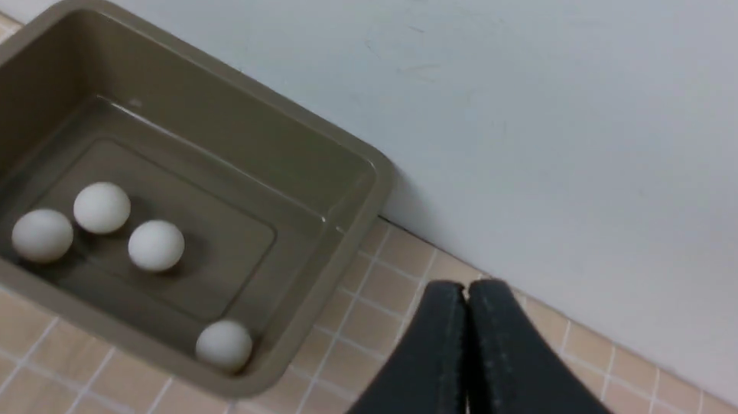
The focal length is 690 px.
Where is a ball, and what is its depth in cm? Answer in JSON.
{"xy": [42, 237], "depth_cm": 50.8}
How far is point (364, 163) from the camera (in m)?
0.571
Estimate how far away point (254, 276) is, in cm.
58.2
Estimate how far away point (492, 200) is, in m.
0.575
